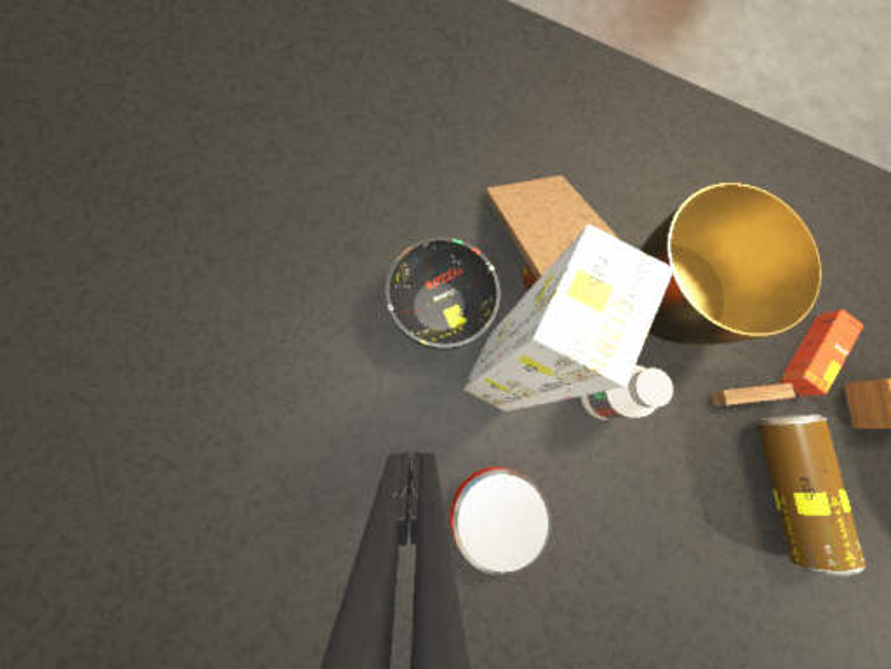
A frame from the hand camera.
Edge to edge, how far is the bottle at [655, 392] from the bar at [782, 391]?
roughly 9.3 cm

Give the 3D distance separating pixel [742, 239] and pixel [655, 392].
roughly 20.9 cm

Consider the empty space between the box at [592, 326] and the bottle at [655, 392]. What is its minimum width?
roughly 5.9 cm

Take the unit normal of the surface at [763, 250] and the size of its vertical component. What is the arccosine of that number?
roughly 84 degrees

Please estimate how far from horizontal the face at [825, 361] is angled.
roughly 1 degree

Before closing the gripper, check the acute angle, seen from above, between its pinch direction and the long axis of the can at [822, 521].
roughly 85 degrees

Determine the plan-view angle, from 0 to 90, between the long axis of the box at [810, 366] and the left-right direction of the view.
roughly 52 degrees

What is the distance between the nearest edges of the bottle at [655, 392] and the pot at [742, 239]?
roughly 5.1 cm

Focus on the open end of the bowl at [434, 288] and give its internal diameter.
roughly 9.6 cm

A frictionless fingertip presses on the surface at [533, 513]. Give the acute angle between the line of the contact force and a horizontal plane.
roughly 90 degrees

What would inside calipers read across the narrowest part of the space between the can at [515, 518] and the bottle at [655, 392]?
roughly 9.0 cm

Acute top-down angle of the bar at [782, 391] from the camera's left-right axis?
roughly 6 degrees

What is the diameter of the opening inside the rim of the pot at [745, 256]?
roughly 13.2 cm

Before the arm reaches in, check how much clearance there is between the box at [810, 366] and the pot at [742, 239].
roughly 7.7 cm

